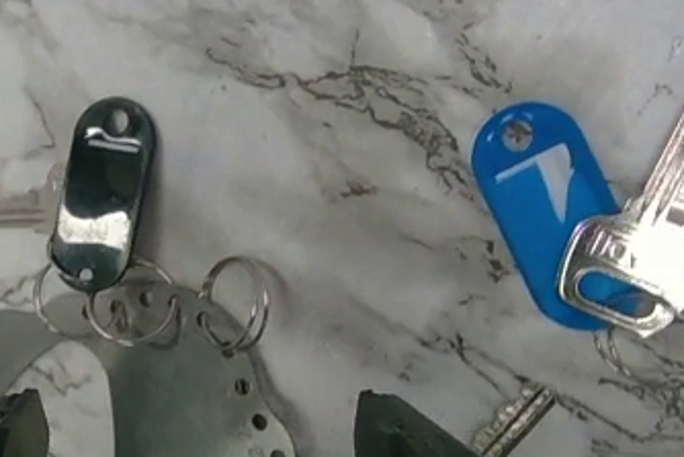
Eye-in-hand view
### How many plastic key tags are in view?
Two

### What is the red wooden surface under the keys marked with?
It isn't red wood; it's a pale marble-patterned surface with dark veins

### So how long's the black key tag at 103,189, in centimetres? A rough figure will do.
I'd put the black key tag at 103,189 at 5 cm.

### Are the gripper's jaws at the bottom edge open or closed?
Open

